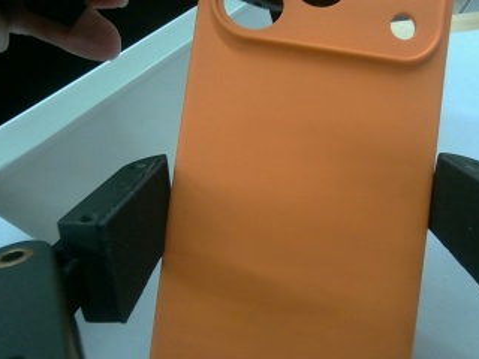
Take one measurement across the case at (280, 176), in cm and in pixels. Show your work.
True size: about 7.0 cm
Opposite edges: (175, 164), (429, 194)
Size in the image = sqrt((429 - 175)^2 + (194 - 164)^2) = 256 px
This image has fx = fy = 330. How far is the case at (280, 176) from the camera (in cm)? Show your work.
Distance = focal length * true size / size in the image = 330 * 7.0 / 256 = 9.0 cm
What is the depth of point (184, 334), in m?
0.08
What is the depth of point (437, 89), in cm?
8.9
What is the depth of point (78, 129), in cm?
19.8
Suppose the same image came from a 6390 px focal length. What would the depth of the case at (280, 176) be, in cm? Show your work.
Distance = focal length * true size / size in the image = 6390 * 7.0 / 256 = 174.7 cm
